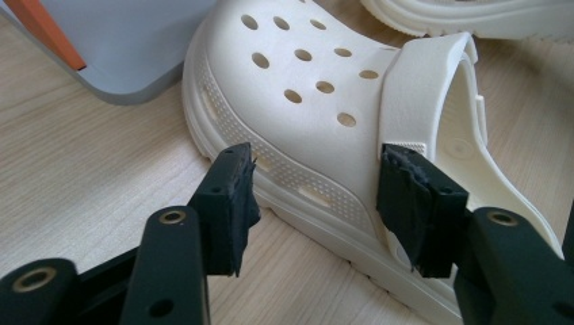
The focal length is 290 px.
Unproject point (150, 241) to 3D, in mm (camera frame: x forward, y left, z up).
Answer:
(63, 29, -17)

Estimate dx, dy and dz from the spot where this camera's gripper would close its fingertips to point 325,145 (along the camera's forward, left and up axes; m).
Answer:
(0.024, -0.008, 0.010)

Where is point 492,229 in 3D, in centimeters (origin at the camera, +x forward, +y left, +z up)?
(6.5, -4.6, -1.5)

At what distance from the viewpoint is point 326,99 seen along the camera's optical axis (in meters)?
0.139

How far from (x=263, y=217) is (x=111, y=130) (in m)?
0.103

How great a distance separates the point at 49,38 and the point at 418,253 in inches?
7.83

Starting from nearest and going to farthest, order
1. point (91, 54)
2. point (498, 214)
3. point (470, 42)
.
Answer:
point (498, 214)
point (470, 42)
point (91, 54)

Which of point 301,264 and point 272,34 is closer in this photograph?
point 272,34

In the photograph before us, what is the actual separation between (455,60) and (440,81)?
1.4cm

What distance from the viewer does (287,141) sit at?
5.49 inches

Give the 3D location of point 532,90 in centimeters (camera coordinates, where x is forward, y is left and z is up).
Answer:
(32.3, -27.2, 8.1)

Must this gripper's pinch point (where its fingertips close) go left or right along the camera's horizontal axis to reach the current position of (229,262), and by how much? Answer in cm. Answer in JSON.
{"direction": "left", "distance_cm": 2.5}

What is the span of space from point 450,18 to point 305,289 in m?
0.264

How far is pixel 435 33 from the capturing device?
276 millimetres

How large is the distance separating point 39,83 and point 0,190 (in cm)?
6.4

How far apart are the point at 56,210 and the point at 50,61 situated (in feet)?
0.306

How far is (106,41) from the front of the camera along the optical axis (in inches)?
7.22

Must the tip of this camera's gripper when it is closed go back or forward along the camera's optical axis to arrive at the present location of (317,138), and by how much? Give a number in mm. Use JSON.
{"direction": "forward", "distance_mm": 25}

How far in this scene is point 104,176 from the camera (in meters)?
0.161

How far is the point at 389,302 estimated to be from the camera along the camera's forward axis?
18.2 centimetres

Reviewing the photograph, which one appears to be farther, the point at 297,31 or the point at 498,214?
the point at 297,31

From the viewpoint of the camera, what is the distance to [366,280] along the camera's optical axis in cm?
18.3

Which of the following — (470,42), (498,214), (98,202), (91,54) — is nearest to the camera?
(498,214)

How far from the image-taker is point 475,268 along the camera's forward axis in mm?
68

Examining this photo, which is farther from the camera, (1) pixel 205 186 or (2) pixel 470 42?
(2) pixel 470 42

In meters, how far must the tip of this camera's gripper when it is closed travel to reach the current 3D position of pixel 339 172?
0.028

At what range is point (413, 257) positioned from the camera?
83mm
